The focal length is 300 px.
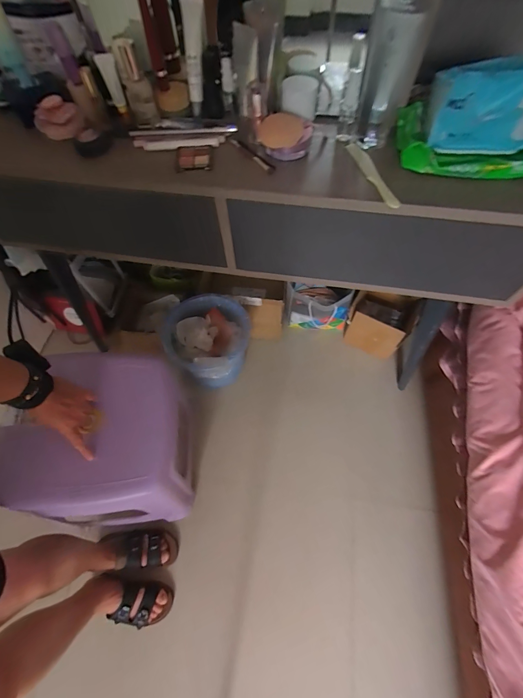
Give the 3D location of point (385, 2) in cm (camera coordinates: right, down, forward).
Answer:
(15.1, -42.1, 37.1)

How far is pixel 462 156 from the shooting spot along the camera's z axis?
1.444 ft

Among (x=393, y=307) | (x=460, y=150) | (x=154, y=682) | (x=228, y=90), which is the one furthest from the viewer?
(x=393, y=307)

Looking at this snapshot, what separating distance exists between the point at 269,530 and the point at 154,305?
0.919 metres

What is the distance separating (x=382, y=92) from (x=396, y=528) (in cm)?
102.9

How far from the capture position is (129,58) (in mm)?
502

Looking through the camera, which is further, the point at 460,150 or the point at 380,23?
the point at 460,150

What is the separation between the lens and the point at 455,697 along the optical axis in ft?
2.374

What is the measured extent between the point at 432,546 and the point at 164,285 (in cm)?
120.8

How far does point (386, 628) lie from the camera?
2.671 feet

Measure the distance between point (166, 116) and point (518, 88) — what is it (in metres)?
0.520

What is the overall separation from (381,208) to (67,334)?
1.264m

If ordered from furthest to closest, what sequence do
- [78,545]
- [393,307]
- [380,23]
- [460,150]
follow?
1. [393,307]
2. [78,545]
3. [460,150]
4. [380,23]

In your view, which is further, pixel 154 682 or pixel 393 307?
pixel 393 307

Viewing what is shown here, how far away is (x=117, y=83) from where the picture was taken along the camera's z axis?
0.494 m

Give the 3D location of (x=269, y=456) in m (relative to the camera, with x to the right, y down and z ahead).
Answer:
(0.028, 0.356, 1.012)

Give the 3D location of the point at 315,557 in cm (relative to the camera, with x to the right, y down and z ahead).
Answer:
(16.2, 62.9, 91.9)

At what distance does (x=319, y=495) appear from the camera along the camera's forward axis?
0.968 metres

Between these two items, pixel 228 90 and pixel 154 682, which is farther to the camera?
pixel 154 682

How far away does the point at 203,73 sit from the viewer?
0.503 metres

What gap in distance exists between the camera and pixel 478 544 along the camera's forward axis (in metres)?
0.567

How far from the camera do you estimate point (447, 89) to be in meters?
0.402

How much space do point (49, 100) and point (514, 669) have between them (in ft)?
3.916
